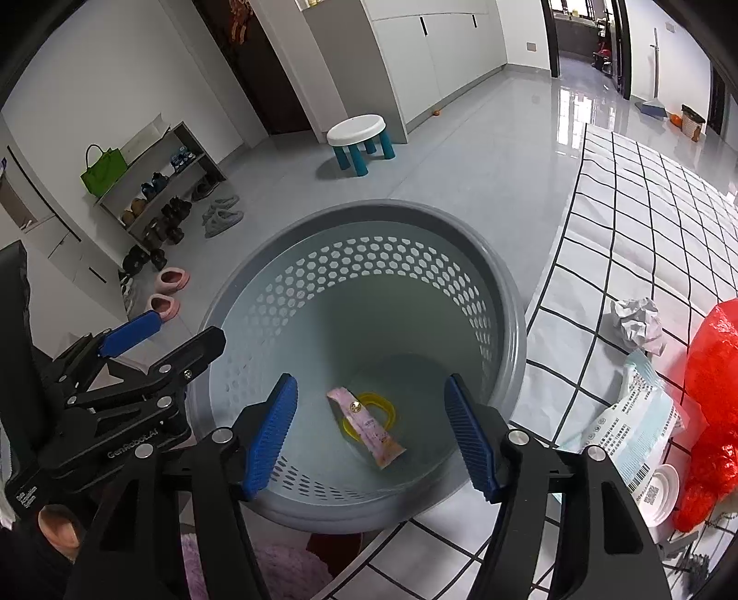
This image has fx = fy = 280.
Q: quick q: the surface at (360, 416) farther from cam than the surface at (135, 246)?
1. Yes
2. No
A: 2. No
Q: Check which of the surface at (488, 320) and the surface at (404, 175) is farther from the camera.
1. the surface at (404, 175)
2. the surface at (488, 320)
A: 1. the surface at (404, 175)
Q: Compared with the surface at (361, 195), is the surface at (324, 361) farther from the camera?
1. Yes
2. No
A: 2. No
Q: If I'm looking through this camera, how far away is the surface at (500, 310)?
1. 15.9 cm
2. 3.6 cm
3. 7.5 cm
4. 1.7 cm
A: 1. 15.9 cm
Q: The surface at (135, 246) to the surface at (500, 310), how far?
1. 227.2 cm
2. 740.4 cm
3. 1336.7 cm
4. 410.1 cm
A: 1. 227.2 cm
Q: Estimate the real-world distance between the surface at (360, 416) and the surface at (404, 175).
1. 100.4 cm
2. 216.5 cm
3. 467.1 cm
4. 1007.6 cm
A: 1. 100.4 cm
